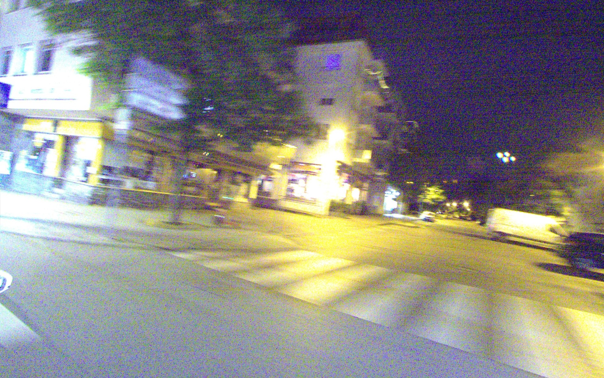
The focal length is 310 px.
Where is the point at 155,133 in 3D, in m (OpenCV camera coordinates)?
(-5.12, -2.15, 10.74)

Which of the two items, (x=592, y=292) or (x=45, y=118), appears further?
(x=45, y=118)

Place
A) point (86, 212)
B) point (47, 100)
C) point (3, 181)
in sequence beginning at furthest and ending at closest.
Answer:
point (3, 181) → point (47, 100) → point (86, 212)

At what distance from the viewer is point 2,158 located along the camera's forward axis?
14328 mm

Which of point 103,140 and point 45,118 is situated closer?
point 103,140

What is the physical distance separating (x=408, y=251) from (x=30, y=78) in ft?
53.3

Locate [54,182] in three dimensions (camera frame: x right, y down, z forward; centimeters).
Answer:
(-1058, -61, 1319)

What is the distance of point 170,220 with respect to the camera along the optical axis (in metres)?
10.2

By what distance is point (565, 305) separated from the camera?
6462mm

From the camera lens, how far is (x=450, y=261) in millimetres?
10638

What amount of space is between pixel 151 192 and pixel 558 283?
50.9 ft

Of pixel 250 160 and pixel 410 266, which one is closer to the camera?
pixel 410 266

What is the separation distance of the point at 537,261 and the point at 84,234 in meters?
17.7

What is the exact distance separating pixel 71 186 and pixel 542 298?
619 inches

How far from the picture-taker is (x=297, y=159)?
27105 mm

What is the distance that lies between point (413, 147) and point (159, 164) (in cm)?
2466

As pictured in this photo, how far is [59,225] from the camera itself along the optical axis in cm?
757

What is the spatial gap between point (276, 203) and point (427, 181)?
48.1 feet

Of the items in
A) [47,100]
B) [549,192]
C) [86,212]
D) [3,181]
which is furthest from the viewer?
[549,192]

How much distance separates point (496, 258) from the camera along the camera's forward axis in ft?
44.0

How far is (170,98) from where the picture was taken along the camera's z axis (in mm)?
7629

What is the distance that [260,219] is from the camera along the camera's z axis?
16.6 metres

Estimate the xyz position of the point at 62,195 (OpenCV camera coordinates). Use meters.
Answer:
(-9.94, -0.07, 12.78)
